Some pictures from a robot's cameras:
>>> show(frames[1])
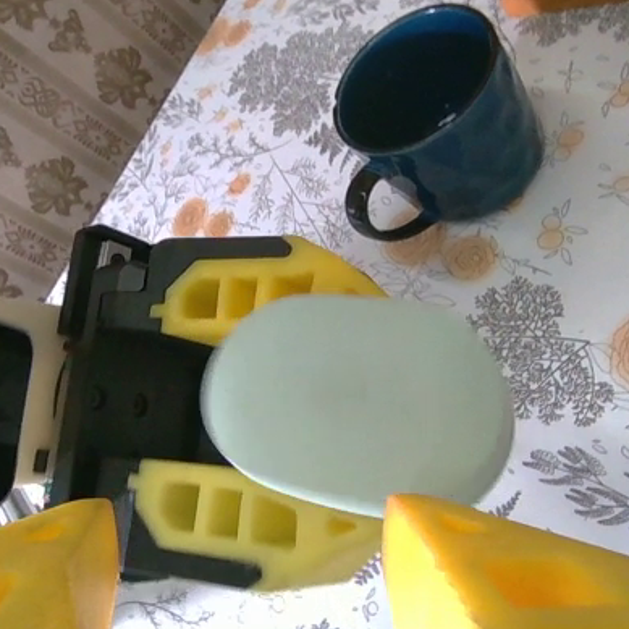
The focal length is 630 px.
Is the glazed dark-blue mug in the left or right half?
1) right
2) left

1

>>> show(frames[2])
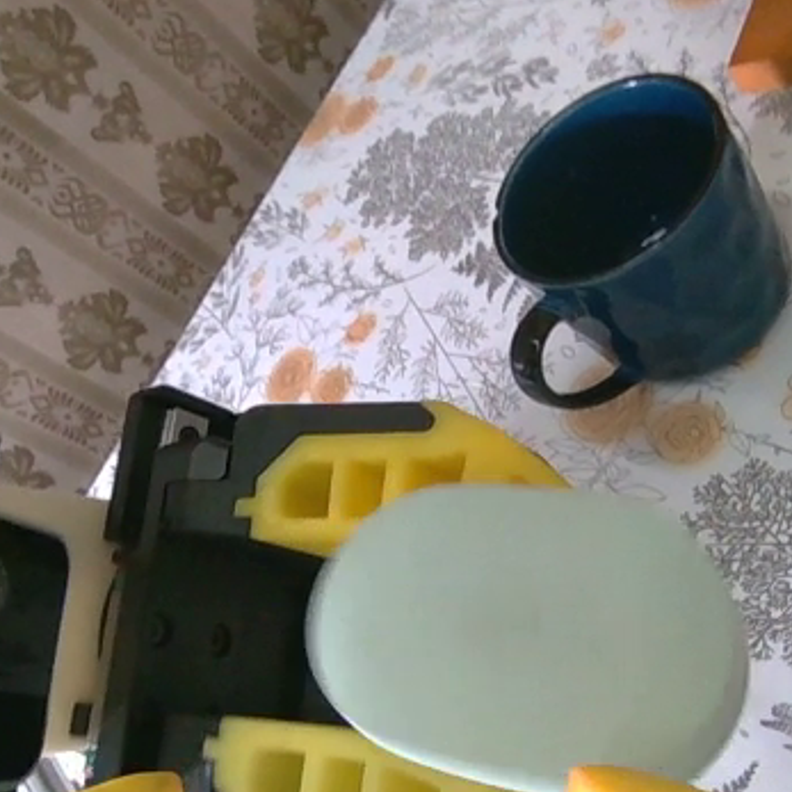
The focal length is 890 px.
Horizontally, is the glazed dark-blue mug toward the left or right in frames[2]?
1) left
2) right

2

